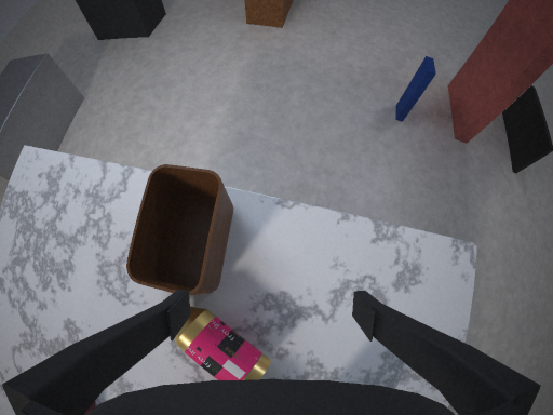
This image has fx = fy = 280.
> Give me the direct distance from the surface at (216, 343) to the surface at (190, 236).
6.3 inches.
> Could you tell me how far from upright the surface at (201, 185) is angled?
0 deg.
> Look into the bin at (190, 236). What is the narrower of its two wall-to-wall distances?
3.5 inches.
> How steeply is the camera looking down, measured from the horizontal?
74 deg.
